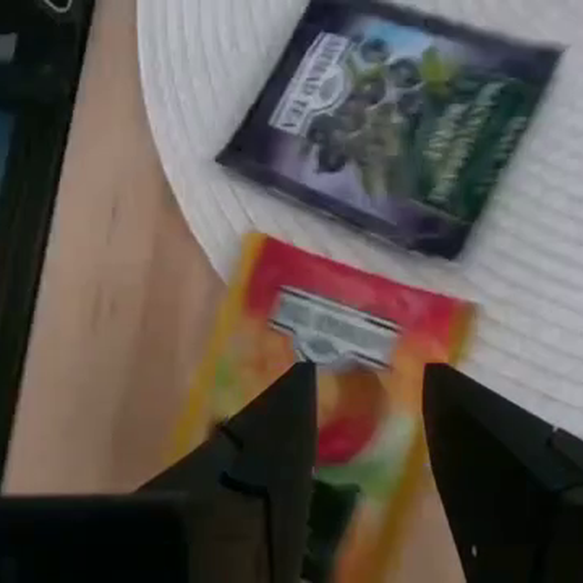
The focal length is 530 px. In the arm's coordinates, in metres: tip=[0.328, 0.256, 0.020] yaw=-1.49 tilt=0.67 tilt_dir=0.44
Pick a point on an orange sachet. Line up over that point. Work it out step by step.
Orange sachet: pixel (327, 365)
Going straight down, the gripper lands at: (392, 389)
Error right in the picture ~ -0.016 m
Error up in the picture ~ 0.006 m
Picture right, in the arm's axes = (cos(yaw), sin(yaw)) = (cos(-1.49), sin(-1.49)) = (0.081, -0.997)
Picture up, in the arm's axes = (-sin(yaw), cos(yaw)) = (0.997, 0.081)
Move = error right * picture right + error up * picture up = -0.016 * (0.081, -0.997) + 0.006 * (0.997, 0.081) = (0.005, 0.016) m
Goal = tip + move = (0.328, 0.256) + (0.005, 0.016) = (0.333, 0.272) m
Length of the move = sqrt(0.005**2 + 0.016**2) = 0.017 m
Already lined up (within 0.02 m)? 0.017 < 0.02, so yes
